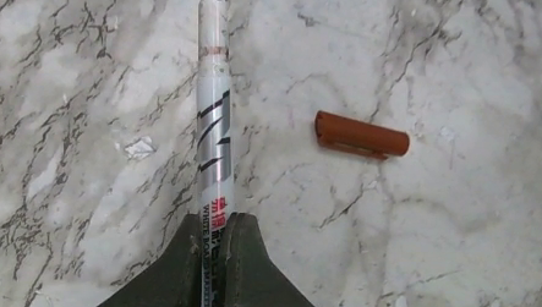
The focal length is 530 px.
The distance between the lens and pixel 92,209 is 19.5 centimetres.
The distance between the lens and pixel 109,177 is 20.0 centimetres.
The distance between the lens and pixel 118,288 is 18.9 centimetres.
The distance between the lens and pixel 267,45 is 23.7 centimetres.
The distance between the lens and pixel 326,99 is 23.8 centimetres.
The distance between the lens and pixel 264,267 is 10.2 centimetres.
